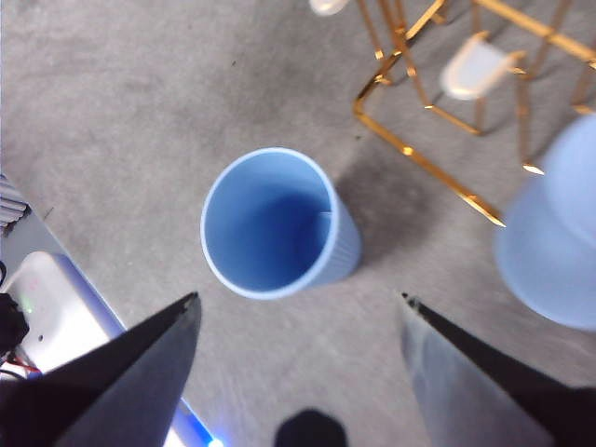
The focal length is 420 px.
Operator: Which direction word would mislead someone about where the upturned cup near 559,242 is relative to the upright cup near 275,224, left or right?
Robot: left
Operator: Knock the upturned cup near 559,242 into the upright cup near 275,224: which way does the upright cup near 275,224 go on camera, right or left?
Robot: left
Operator: Comparing closeness to the camera, which of these claims is accurate: the upright cup near 275,224 is nearer or the upturned cup near 559,242 is nearer?
Robot: the upturned cup is nearer
Operator: Under the rule 'ignore the upright cup near 275,224 unless it is the nearer of it and the upturned cup near 559,242 to the lens', is the upright cup near 275,224 ignored?
Robot: yes
